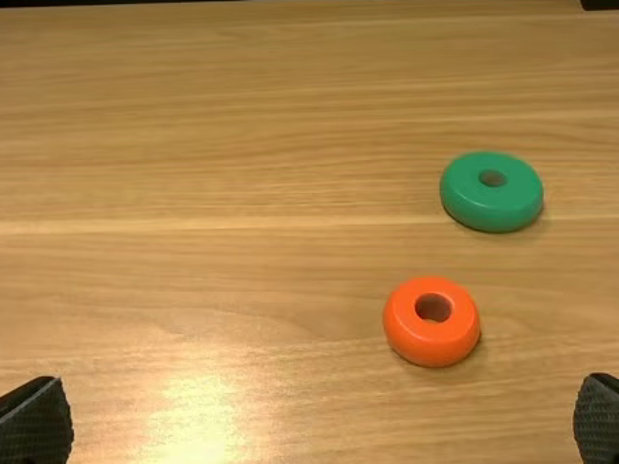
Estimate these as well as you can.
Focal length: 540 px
Not the pixel distance, the real one: how far is point [571, 394] from point [2, 319]? I need it in m. No need to be exact.
0.27
Range to point [592, 253]? I need it in m. No need to be exact.
0.29
please estimate depth for point [4, 88]
I need it in m. No need to be exact.
0.45
What's the spatial distance between point [437, 422] and point [564, 58]? I need it in m. No need to be exact.
0.36
Of point [571, 394] and point [564, 58], which sits deeper in the scene?
point [564, 58]
Say the depth of point [521, 315]. I need it in m. No need to be exact.
0.26
